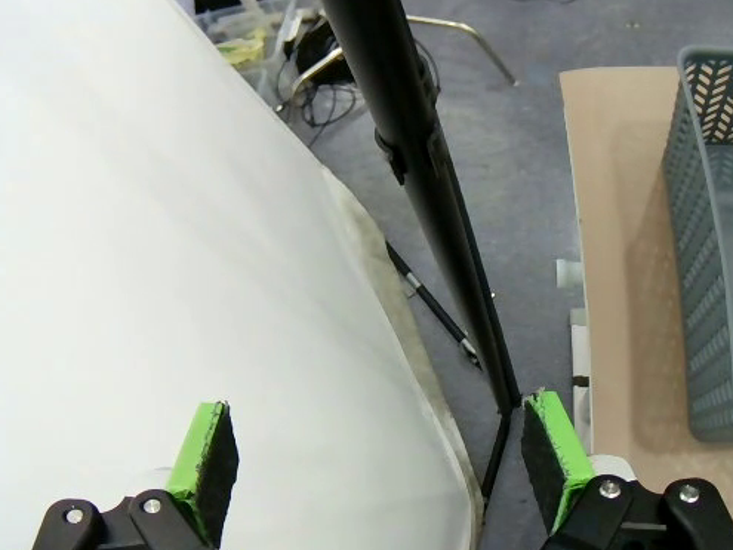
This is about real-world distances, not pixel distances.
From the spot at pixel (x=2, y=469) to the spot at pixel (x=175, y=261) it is 0.319 m.
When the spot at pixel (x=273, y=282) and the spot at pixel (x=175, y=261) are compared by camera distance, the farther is the spot at pixel (x=273, y=282).
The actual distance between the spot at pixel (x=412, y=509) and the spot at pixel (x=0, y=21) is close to 0.839 m.
